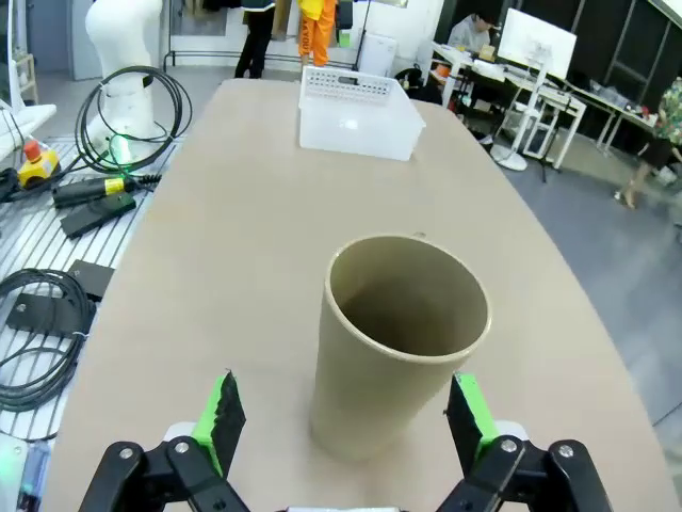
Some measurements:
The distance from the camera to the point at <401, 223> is 51 centimeters.
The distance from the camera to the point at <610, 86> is 384 centimeters.
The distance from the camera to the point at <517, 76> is 272 centimeters.
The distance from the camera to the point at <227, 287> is 38 centimeters.
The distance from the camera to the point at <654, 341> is 175 centimeters.
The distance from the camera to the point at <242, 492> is 24 centimeters.
